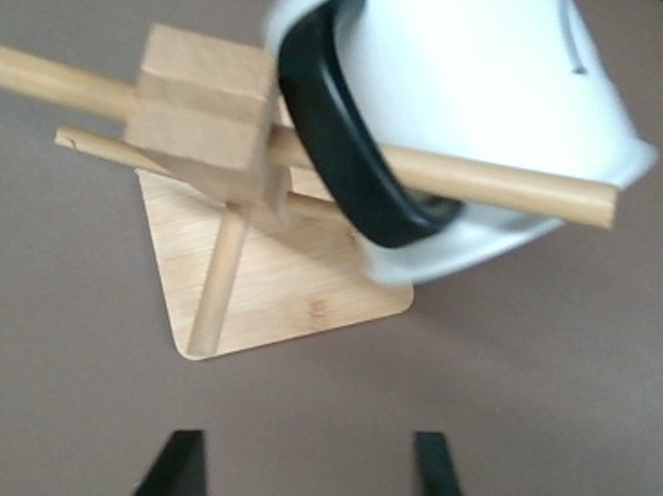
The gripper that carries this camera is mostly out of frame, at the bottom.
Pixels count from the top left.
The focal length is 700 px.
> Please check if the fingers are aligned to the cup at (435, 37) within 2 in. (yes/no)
no
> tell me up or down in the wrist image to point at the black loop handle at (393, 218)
up
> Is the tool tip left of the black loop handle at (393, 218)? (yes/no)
yes
